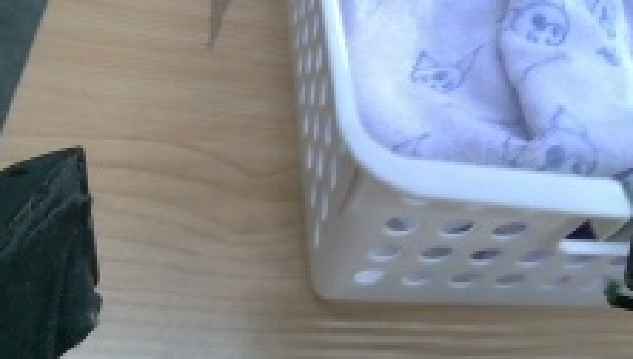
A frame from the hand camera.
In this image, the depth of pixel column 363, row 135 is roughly 13.7 centimeters.
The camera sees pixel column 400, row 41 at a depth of 24.9 centimeters.
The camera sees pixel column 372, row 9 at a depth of 26.0 centimeters.
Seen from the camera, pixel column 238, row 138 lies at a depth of 23.7 centimeters.
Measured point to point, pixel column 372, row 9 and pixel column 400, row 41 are 2.2 centimeters apart.
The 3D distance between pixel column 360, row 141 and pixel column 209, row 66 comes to 13.9 centimeters.
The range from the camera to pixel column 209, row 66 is 25.7 centimeters.
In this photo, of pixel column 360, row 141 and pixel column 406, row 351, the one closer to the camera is pixel column 360, row 141.
